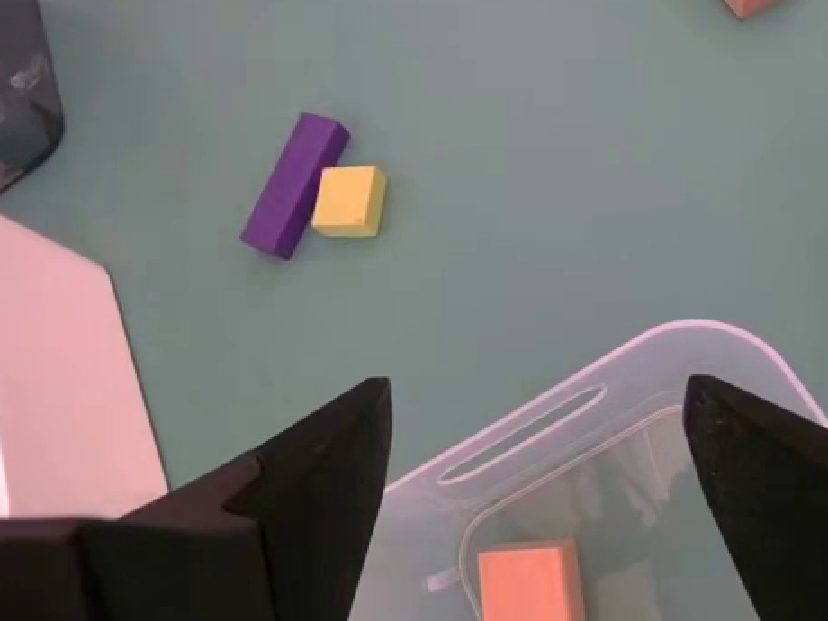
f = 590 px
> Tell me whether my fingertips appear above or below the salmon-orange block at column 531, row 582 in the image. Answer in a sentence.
In the image, the fingertips are above the salmon-orange block at column 531, row 582.
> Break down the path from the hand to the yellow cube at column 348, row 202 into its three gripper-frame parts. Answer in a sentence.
Move 2.9 in to the left, 0.0 in up and 7.3 in forward.
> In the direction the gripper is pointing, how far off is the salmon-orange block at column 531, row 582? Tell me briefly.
Looks like 2.0 in.
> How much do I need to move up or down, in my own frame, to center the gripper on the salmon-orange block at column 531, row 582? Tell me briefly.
3.9 in down.
